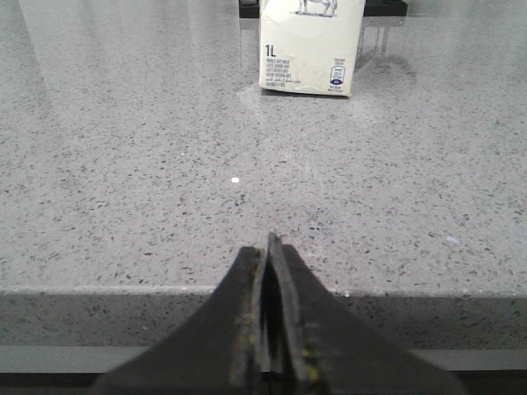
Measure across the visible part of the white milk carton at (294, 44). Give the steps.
True size ≈ 7.2 cm
Opposite edges: (260, 43), (357, 48)
Apparent size = sqrt((357 - 260)^2 + (48 - 43)^2) = 97 px
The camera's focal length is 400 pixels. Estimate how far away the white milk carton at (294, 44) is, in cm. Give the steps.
Distance from the camera = focal length * true size / apparent size = 400 * 7.2 / 97 = 29.7 cm
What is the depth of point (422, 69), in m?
0.378
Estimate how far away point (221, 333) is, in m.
0.068
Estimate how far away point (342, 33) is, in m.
0.291
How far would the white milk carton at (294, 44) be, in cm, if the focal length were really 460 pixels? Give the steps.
Distance from the camera = focal length * true size / apparent size = 460 * 7.2 / 97 = 34.1 cm
